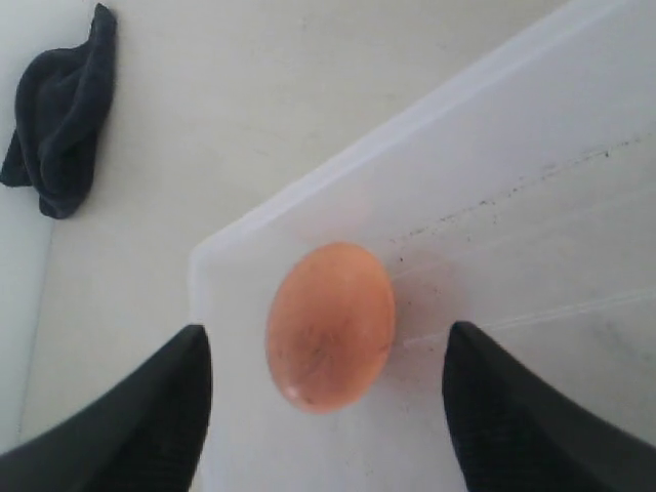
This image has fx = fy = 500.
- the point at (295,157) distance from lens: 9.9 inches
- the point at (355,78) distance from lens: 8.8 inches
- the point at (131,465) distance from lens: 3.1 inches
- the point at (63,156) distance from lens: 17.7 inches
